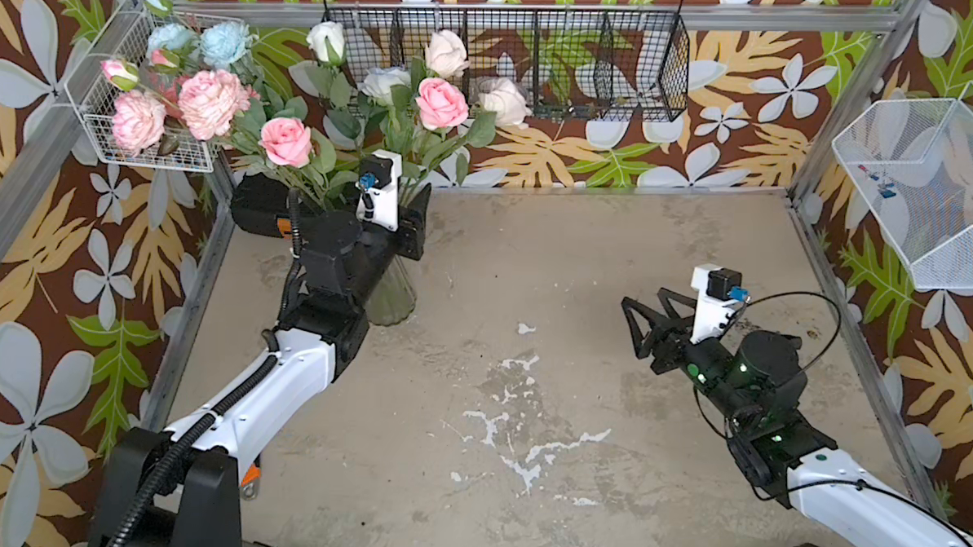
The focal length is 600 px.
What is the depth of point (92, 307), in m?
0.854
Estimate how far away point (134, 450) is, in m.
0.440
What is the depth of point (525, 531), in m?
0.824
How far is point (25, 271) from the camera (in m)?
0.715
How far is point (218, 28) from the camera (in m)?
0.737
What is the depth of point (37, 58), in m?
0.731
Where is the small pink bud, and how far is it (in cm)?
(121, 73), 58.3 cm
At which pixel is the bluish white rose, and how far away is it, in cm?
(378, 82), 81.4 cm
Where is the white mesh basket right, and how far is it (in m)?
(963, 202), 0.834 m
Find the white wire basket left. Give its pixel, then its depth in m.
(157, 90), 0.632 m
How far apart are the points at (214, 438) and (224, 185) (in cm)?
87.0
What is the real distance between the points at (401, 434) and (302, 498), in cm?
16.4
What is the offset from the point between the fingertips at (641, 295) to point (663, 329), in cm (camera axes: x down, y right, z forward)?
3.4, 0.1, -9.3
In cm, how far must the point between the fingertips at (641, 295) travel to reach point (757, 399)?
20.9
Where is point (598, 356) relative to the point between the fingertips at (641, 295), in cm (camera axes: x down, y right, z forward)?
11.5, -2.2, 18.8
